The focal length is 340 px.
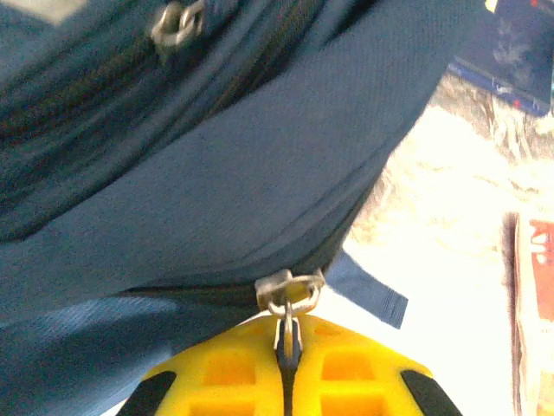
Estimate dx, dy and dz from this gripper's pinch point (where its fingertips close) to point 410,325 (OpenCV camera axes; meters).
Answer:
(0.090, 0.047, 0.144)

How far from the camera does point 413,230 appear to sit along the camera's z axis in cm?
25.8

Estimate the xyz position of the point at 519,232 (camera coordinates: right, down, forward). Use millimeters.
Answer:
(196, 20, 276)

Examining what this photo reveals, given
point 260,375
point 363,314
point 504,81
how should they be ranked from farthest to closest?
point 504,81, point 363,314, point 260,375

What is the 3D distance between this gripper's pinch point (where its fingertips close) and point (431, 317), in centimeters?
19.0

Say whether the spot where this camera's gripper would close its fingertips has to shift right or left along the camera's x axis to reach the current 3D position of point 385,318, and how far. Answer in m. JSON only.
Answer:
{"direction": "right", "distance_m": 0.070}

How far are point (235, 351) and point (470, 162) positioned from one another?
0.289 m

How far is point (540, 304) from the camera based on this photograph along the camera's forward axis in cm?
26.4

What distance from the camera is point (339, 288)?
227 mm

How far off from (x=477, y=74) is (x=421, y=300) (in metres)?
0.213

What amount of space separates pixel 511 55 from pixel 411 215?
0.208m

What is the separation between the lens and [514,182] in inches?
11.86

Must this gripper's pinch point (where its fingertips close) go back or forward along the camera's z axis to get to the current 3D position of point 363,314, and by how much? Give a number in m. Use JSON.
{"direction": "forward", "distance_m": 0.136}

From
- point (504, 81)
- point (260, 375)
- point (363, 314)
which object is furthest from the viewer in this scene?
point (504, 81)

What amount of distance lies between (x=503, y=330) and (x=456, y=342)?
0.046m

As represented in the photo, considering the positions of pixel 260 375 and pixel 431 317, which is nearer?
pixel 260 375

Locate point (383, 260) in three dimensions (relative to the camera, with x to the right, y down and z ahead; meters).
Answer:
(0.074, 0.037, 0.244)

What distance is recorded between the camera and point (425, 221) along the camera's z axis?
0.863 feet

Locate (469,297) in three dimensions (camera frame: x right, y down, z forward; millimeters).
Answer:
(144, 68, 257)

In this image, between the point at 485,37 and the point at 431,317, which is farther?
the point at 485,37

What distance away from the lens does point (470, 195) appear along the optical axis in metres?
0.283

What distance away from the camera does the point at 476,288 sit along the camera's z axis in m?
0.261

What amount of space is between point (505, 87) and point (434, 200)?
14.6 centimetres

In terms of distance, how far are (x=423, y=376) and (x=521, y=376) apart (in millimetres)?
259

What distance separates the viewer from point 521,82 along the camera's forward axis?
32.2 cm

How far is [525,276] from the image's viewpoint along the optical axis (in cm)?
26.7

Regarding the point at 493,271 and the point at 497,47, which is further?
the point at 497,47
